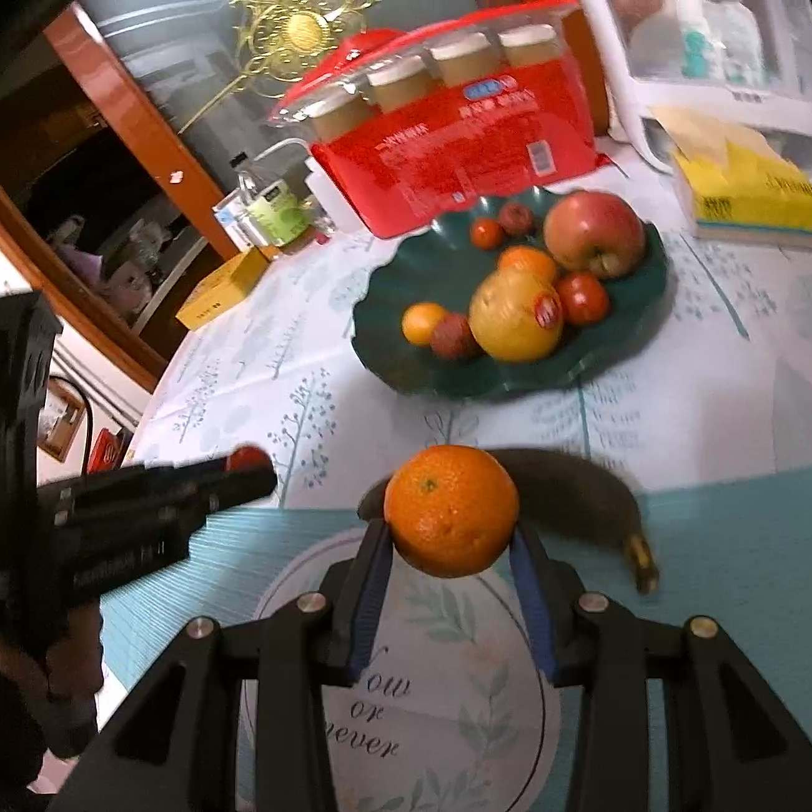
Q: For a time-of-flight sensor at the lens, would the yellow tissue pack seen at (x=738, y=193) or the orange seen at (x=450, y=503) return its echo later? Pick the yellow tissue pack or the orange seen at (x=450, y=503).
A) the yellow tissue pack
B) the orange
A: A
Q: Is the left half of the image free of the red apple?
A) yes
B) no
A: A
Q: Which side of the yellow tissue pack is the midpoint between the yellow tissue pack and the orange seen at (x=450, y=503), left or right?
A) right
B) left
A: B
Q: If you swept your gaze across the photo from one side edge to the other, which edge, left or right, should you start from to reach the yellow tissue pack as early as possible?
A) right
B) left
A: A
Q: Which side edge of the image does the orange seen at (x=450, y=503) manage to be nearer to than the red apple, right or left?
A) right
B) left
A: B
Q: Using the usual image convention with the origin at the top-left corner, which has a smaller row index: the yellow tissue pack or the orange seen at (x=450, y=503)?
A) the yellow tissue pack
B) the orange
A: A
